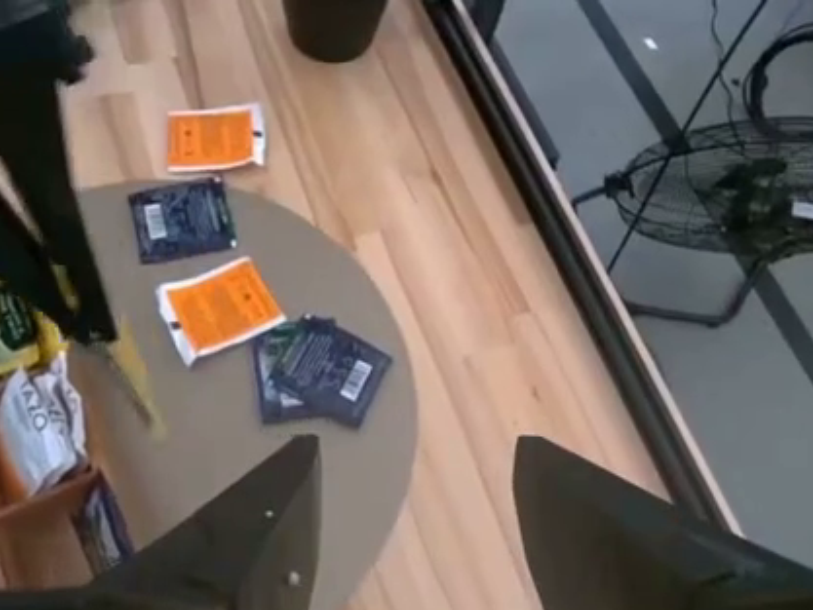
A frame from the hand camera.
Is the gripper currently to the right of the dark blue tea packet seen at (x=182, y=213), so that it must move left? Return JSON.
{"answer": true}

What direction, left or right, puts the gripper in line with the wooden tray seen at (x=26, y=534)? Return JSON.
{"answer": "left"}

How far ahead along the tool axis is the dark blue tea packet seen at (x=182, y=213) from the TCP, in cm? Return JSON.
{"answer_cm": 41.1}

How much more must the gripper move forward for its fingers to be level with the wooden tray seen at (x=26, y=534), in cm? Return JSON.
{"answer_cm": 23.0}

